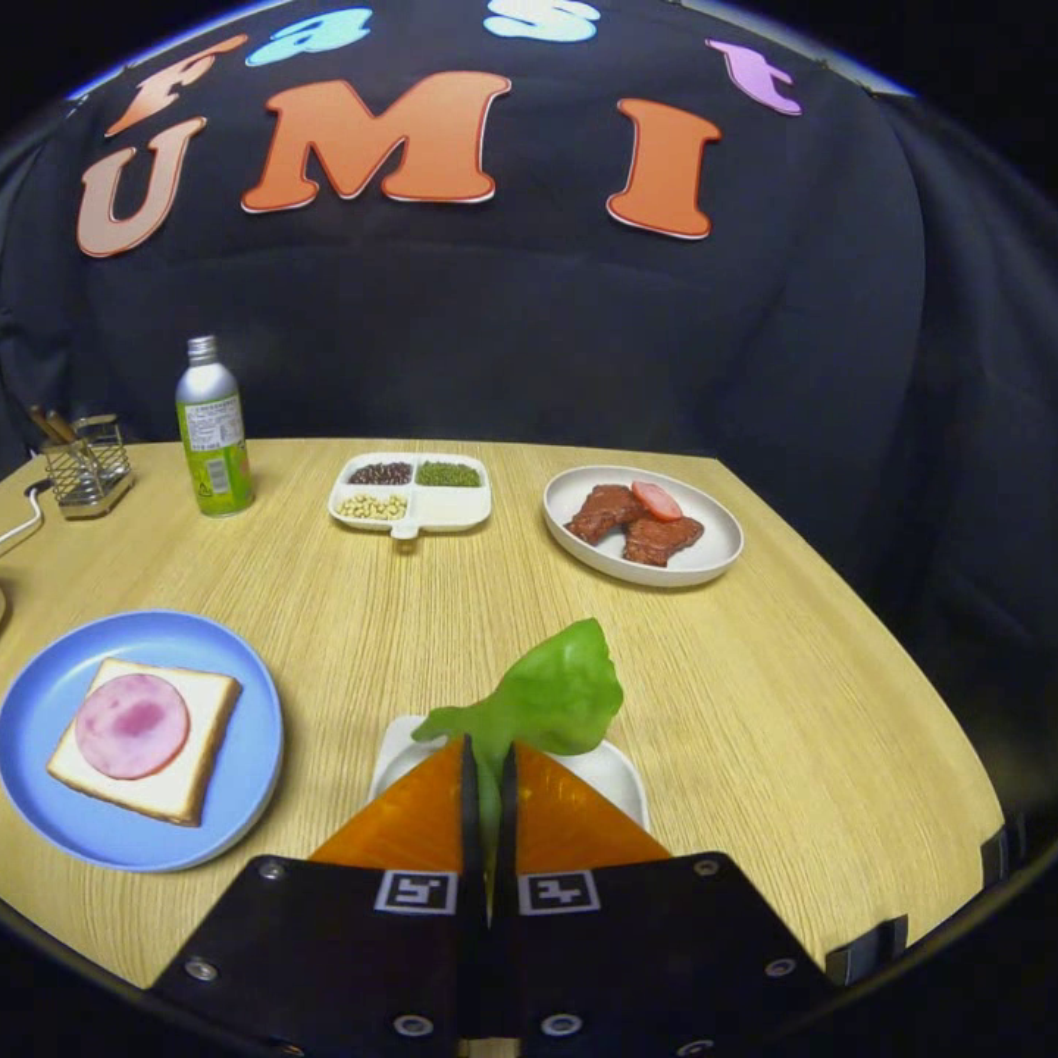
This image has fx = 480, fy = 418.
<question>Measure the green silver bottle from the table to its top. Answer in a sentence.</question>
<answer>It stands 19.7 cm high.</answer>
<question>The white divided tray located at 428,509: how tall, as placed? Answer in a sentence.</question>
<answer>Its top is 1.9 cm up.</answer>
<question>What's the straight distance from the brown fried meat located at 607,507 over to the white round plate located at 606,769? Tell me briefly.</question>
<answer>About 30.0 cm.</answer>
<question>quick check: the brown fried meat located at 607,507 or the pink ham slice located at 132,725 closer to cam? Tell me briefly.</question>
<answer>The pink ham slice, it seems.</answer>
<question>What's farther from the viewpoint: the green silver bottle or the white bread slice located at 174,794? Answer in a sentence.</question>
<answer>The green silver bottle is the farther one.</answer>
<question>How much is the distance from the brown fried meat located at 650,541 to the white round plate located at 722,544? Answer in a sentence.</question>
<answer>My estimate is 8.5 cm.</answer>
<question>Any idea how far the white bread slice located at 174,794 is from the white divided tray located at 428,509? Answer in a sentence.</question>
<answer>My estimate is 35.6 cm.</answer>
